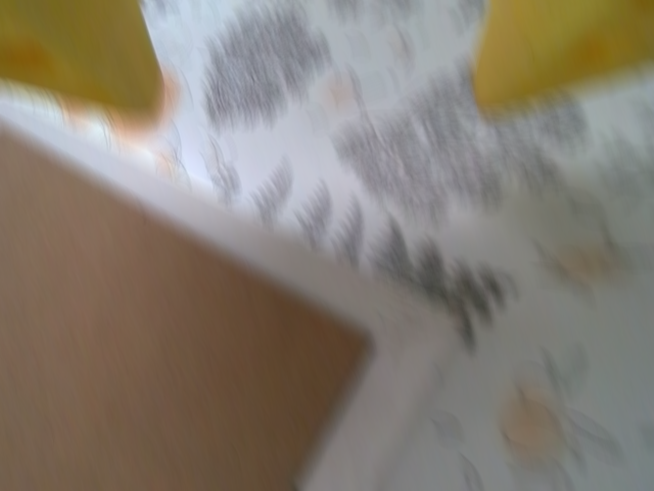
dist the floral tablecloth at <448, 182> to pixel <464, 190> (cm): 0.6
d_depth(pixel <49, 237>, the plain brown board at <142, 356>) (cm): 3.3
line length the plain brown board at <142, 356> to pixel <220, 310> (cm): 3.2
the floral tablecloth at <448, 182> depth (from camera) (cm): 12.3
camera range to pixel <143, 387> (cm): 13.1
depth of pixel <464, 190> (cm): 12.0
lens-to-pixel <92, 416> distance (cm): 13.2
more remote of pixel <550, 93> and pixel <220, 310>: pixel <220, 310>
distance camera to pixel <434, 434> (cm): 10.0
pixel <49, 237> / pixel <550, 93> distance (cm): 18.7
